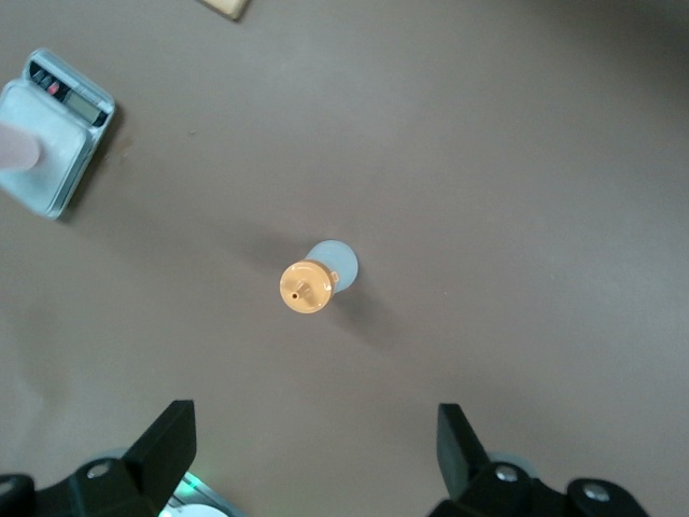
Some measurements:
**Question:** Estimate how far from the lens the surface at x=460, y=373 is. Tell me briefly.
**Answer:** 22.1 in.

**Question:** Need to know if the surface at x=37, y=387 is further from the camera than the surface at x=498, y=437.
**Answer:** Yes.

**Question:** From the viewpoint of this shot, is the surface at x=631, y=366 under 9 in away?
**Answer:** No.

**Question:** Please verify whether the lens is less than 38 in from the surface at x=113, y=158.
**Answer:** Yes.

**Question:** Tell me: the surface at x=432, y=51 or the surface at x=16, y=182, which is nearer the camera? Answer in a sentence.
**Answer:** The surface at x=432, y=51 is closest.

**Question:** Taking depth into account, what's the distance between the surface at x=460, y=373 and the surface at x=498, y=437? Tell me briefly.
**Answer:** Approximately 4.1 in.

